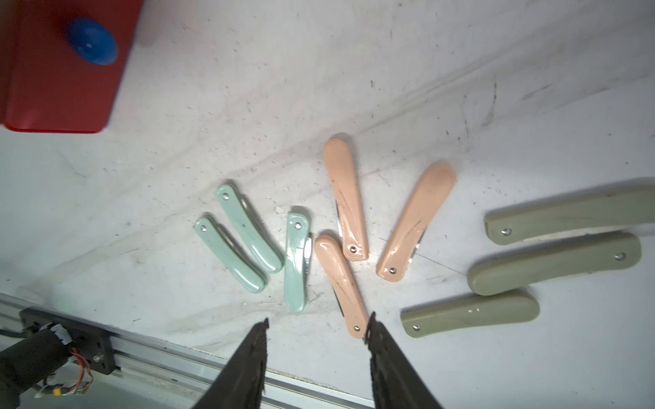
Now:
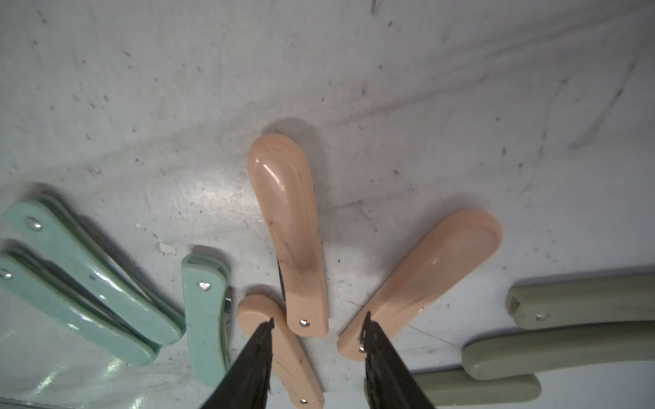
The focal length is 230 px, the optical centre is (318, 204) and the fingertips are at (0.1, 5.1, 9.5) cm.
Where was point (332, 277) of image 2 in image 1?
[368, 220]
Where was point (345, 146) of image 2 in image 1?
[367, 142]
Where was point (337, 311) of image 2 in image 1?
[374, 246]
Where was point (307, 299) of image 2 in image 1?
[353, 232]
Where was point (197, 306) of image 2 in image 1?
[292, 241]
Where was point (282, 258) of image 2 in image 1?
[339, 203]
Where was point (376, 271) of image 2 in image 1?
[393, 213]
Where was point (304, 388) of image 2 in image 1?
[356, 310]
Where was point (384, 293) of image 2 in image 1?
[398, 225]
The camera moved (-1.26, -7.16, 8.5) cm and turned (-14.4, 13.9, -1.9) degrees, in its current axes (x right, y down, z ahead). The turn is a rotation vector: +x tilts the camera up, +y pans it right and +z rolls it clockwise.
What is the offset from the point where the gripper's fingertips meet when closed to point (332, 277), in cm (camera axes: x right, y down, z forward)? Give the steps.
In image 1: (368, 220)
Lens distortion: small
With the camera's turn undone = (368, 220) rotated by (14.4, -13.9, 1.9) degrees = (312, 162)
Shift in y = 162 - 277 = -115 px
Pixels from centre = 162 - 204 = -42 px
Depth = (focal length * move down - pixels from centre * move ahead) / shift = (230 * (-7.16) - (-42) * 8.5) / (-115) = (-1646.8 - (-357)) / (-115) = -1289.8 / (-115) = 11.2 cm
Right of the camera: about 0.7 cm
Down from the camera: about 3.3 cm
Offset = (right, down, depth) - fingertips = (0.7, 3.3, 11.2) - (0.1, 5.1, 9.5) = (0.6, -1.8, 1.7) cm
Would closing now pinch that exact spot? no
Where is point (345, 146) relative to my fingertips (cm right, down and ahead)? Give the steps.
In image 1: (367, 142)
Lens distortion: small, but non-square pixels can throw off triangulation
Estimated depth: about 8.7 cm
Right of the camera = (x - centre x) * depth / focal length = (345 - 318) * 8.7 / 230 = 1.0 cm
Down from the camera = (y - centre y) * depth / focal length = (146 - 204) * 8.7 / 230 = -2.2 cm
Offset = (right, down, depth) - fingertips = (1.0, -2.2, 8.7) - (0.1, 5.1, 9.5) = (0.9, -7.3, -0.8) cm
Would closing now pinch that exact spot? no
